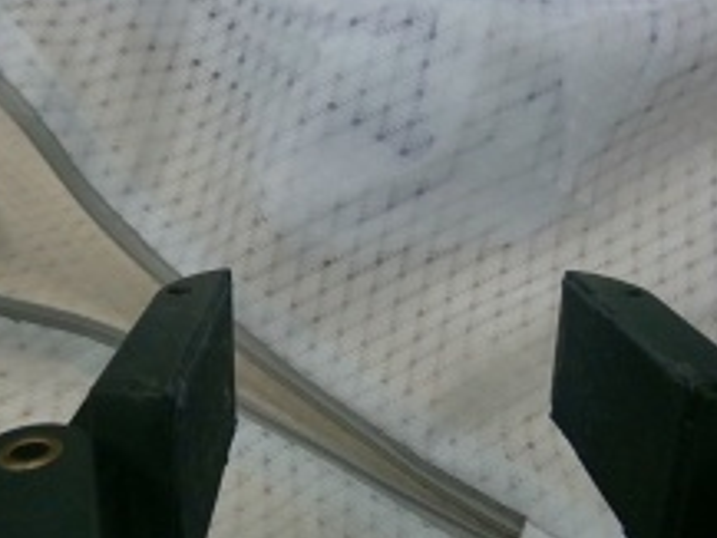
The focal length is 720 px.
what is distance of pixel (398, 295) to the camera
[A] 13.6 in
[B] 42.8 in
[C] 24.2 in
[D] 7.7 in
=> [D] 7.7 in
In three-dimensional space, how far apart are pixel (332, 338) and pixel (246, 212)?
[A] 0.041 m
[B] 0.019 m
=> [A] 0.041 m
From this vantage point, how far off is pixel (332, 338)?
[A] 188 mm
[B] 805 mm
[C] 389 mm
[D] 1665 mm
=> [A] 188 mm
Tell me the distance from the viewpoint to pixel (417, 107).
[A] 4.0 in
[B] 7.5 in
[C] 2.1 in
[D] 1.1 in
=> [B] 7.5 in
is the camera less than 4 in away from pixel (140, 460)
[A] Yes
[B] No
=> [A] Yes
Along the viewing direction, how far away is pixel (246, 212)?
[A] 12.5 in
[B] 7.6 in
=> [B] 7.6 in
